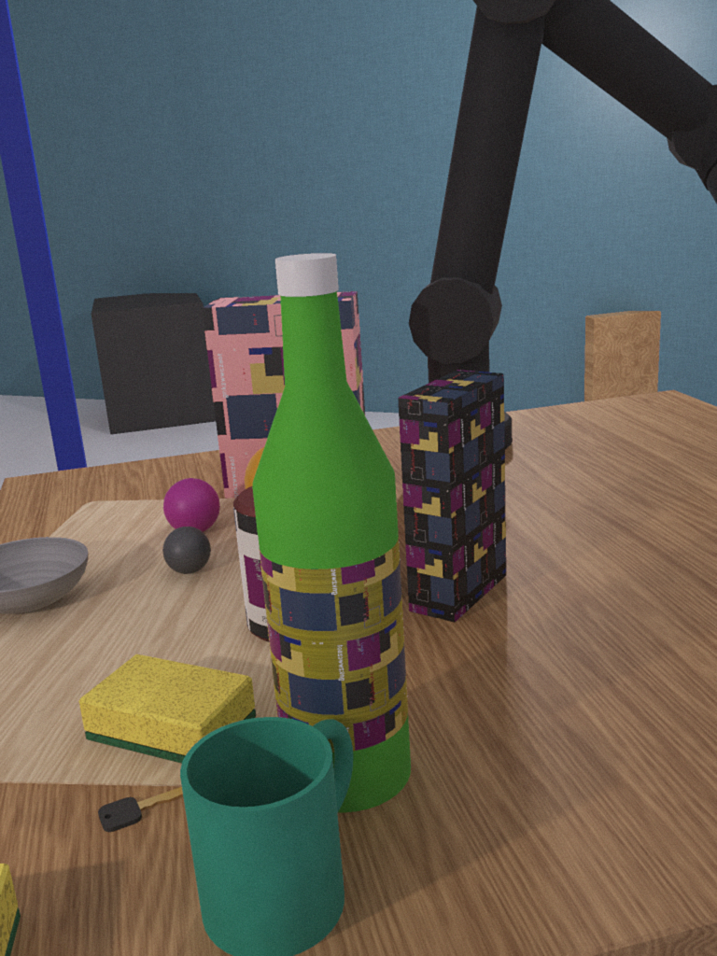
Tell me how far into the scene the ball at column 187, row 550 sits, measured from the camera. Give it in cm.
80.9 cm, roughly.
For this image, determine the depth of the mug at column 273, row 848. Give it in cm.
Approximately 40.5 cm.
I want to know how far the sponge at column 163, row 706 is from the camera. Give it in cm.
Maybe 57.3 cm.
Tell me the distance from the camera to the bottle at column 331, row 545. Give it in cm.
Around 46.2 cm.
